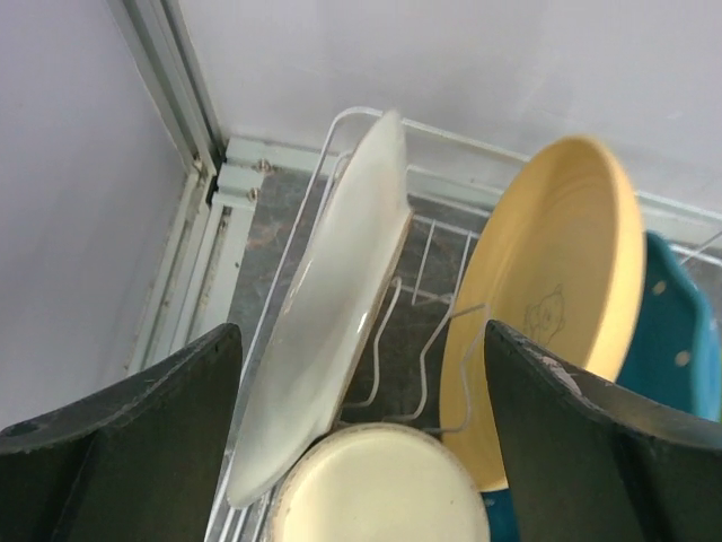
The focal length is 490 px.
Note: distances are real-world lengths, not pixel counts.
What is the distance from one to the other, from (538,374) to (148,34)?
32.2 centimetres

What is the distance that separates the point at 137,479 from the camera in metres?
0.08

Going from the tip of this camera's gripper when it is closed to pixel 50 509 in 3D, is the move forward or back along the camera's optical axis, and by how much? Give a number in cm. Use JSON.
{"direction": "back", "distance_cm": 9.0}

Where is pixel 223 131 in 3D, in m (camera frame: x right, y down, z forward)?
(-0.126, -0.128, 0.450)

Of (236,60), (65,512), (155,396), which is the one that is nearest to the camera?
(65,512)

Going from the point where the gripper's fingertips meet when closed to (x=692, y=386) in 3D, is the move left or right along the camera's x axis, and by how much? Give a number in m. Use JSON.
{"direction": "right", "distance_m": 0.139}

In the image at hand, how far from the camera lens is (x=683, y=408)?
206 mm

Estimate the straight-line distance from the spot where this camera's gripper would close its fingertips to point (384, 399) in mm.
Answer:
233

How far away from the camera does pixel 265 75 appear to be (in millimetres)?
371

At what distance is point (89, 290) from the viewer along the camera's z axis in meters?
0.33

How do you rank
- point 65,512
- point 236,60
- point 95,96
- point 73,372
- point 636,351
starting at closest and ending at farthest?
point 65,512
point 636,351
point 95,96
point 73,372
point 236,60

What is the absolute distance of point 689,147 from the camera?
1.205 ft

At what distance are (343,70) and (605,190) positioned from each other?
0.21 m

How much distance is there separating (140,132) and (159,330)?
165 mm

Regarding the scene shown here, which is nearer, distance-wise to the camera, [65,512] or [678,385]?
[65,512]

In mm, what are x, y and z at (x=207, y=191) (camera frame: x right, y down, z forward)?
(-141, -73, 447)

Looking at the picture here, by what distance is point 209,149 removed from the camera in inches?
17.23

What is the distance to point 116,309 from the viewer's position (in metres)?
0.38

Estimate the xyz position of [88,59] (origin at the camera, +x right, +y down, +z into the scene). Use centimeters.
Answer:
(-15.5, -12.0, 27.7)

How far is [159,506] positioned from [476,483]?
18.1cm

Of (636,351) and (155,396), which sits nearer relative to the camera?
(155,396)

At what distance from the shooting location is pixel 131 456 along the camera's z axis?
0.08m

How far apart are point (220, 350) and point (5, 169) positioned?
0.18m

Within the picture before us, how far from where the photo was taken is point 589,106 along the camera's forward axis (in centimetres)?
34.7

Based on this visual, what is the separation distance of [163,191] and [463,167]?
0.859 feet

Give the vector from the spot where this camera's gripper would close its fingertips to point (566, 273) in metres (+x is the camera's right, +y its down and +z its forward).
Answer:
(0.111, -0.018, 0.112)

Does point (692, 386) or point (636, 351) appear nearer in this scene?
point (692, 386)
